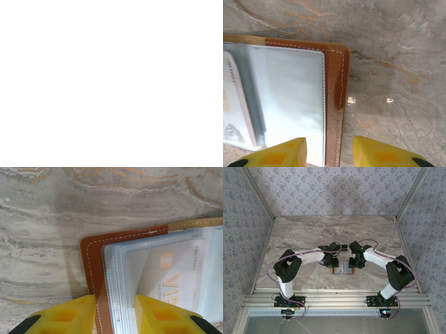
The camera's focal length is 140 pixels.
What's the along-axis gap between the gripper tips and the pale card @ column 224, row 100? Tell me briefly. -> 32 millimetres in the pointing direction.
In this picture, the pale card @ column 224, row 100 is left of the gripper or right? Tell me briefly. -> Left, no doubt.
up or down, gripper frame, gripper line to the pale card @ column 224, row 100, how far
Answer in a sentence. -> That's 14 millimetres up, gripper frame.
